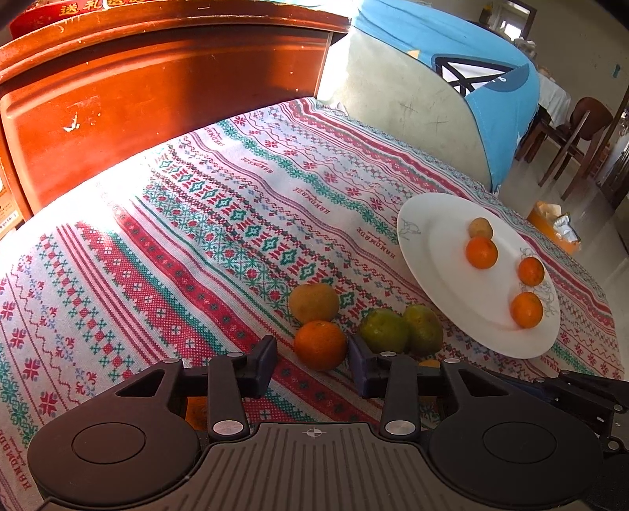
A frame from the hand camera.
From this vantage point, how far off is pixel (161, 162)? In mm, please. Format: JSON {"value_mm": 241}
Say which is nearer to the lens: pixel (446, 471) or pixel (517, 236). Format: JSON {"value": "pixel (446, 471)"}
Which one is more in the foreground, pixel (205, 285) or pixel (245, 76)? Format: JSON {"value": "pixel (205, 285)"}
